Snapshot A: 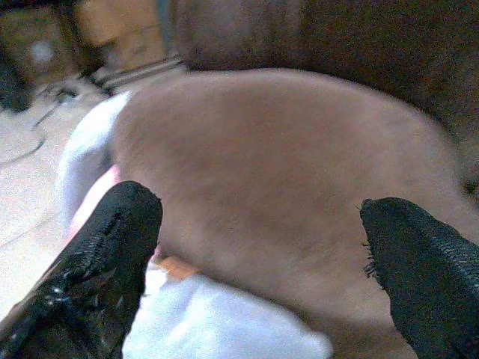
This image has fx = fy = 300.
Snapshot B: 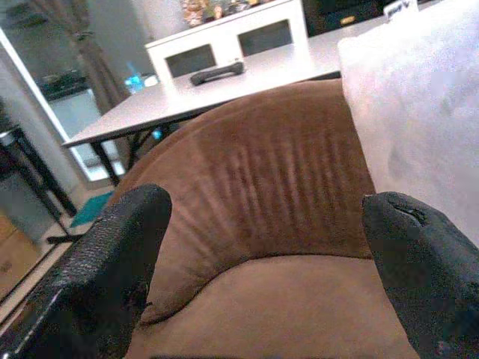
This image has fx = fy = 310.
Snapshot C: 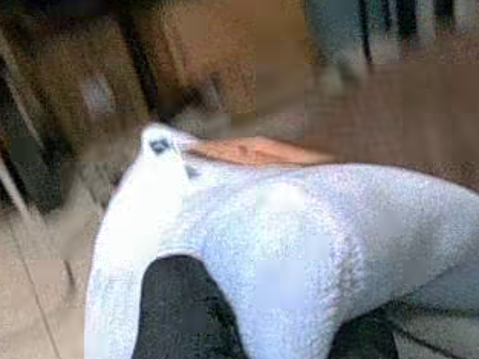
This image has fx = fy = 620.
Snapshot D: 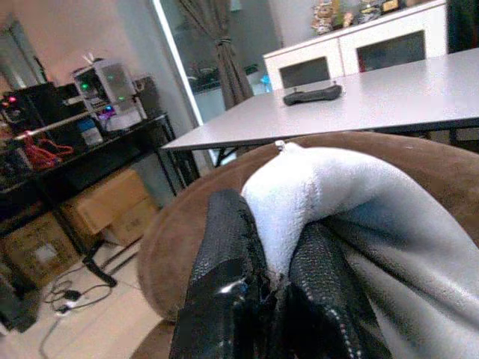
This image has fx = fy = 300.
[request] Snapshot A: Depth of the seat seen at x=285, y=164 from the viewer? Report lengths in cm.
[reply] 38.9
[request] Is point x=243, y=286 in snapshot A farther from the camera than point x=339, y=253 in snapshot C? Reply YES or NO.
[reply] YES
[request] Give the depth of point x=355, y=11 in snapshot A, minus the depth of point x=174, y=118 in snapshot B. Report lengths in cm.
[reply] -24.6
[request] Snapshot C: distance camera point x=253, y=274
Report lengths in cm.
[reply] 7.2
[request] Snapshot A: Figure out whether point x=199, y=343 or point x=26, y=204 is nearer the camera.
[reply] point x=199, y=343
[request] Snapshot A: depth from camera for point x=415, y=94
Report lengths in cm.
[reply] 55.5
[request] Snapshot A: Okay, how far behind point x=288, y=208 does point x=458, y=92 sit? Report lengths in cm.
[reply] 10.4
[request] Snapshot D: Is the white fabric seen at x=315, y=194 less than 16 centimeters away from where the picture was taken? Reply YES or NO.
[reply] YES
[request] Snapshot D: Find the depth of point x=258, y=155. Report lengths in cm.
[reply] 75.1
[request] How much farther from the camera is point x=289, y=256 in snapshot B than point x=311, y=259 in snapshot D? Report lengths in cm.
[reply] 68.4
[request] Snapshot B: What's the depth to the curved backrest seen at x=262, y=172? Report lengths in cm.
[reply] 68.7
